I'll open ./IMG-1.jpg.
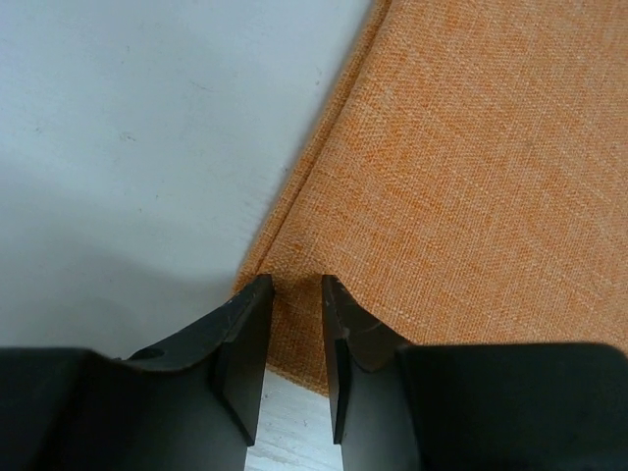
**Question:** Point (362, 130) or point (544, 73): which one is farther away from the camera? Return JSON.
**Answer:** {"estimate": "point (544, 73)"}

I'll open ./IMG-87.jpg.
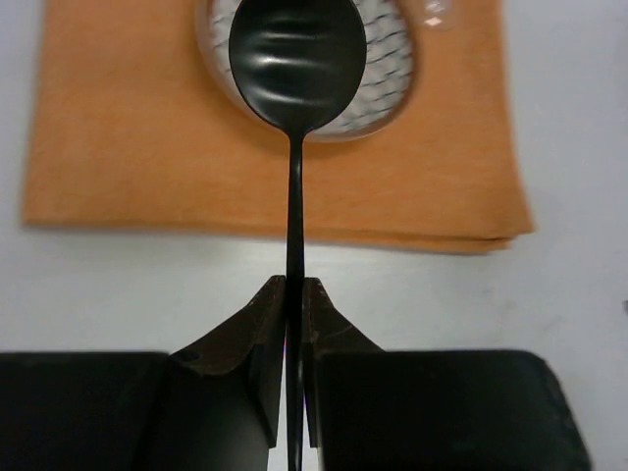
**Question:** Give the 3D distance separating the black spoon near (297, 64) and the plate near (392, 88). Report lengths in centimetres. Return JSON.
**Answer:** {"estimate_cm": 25.4}

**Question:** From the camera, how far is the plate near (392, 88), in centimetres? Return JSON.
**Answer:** {"estimate_cm": 36.3}

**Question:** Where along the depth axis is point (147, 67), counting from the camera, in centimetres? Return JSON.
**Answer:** {"estimate_cm": 32.0}

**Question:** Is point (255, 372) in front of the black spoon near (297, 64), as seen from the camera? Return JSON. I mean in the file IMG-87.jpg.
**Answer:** {"estimate": true}

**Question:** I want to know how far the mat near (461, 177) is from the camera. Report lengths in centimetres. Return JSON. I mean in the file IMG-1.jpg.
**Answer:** {"estimate_cm": 16.9}

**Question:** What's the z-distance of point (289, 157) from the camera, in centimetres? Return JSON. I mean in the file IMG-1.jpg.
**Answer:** {"estimate_cm": 16.2}

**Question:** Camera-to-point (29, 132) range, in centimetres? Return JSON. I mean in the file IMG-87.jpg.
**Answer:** {"estimate_cm": 29.6}

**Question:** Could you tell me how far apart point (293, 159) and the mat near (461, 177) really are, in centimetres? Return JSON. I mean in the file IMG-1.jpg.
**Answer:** {"estimate_cm": 7.4}

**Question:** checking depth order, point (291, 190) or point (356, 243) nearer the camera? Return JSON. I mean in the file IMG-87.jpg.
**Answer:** {"estimate": "point (291, 190)"}

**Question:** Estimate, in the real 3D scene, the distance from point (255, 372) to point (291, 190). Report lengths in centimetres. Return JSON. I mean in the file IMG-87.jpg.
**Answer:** {"estimate_cm": 9.5}

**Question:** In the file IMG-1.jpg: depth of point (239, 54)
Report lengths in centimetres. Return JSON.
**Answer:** {"estimate_cm": 15.9}

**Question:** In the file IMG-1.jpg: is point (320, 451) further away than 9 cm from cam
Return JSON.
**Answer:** {"estimate": true}

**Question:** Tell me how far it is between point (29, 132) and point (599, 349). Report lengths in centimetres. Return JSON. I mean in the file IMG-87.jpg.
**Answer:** {"estimate_cm": 59.1}

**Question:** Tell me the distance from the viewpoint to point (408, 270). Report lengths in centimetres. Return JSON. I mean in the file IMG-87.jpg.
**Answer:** {"estimate_cm": 37.1}

